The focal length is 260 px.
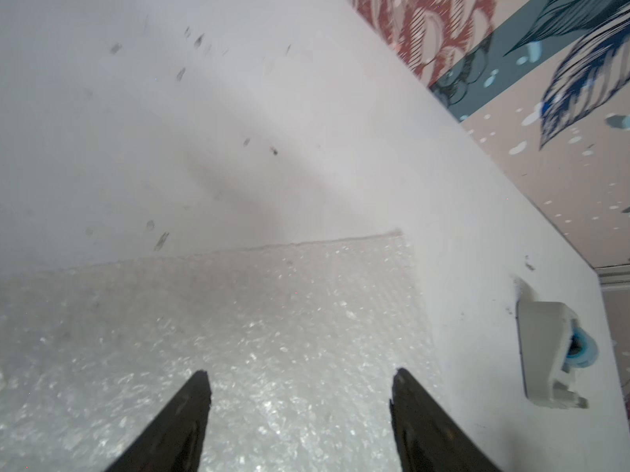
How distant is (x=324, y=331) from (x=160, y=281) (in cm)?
11.9

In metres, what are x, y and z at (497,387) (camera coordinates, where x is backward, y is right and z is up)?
(-0.316, 0.205, -0.160)

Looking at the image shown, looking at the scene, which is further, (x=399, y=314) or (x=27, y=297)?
(x=399, y=314)

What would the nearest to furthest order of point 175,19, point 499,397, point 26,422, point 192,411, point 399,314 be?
point 192,411 → point 26,422 → point 175,19 → point 399,314 → point 499,397

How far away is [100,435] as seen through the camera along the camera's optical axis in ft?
0.39

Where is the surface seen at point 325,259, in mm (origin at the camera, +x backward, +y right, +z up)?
(-220, 8, -18)

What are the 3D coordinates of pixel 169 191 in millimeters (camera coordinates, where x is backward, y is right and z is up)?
(-163, -93, 26)

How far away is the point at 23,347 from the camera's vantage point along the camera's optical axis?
0.366 feet

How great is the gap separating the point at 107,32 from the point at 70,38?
0.02 metres

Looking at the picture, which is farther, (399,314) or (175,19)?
(399,314)

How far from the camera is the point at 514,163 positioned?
51.9 centimetres

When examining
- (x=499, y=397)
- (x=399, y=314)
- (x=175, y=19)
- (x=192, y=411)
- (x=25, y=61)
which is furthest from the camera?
(x=499, y=397)

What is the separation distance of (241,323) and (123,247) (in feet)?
0.27

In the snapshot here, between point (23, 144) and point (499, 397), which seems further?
point (499, 397)

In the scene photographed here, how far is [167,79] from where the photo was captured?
17.9 cm

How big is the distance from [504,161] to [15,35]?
2.121 ft

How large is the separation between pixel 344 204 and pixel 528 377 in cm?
32.1

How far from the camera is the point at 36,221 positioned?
0.12 meters

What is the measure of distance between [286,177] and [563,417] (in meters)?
0.49

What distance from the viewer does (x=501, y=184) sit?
469 millimetres

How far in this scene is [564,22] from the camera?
1.147ft

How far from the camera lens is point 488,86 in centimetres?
42.6

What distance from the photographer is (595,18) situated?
0.34 metres
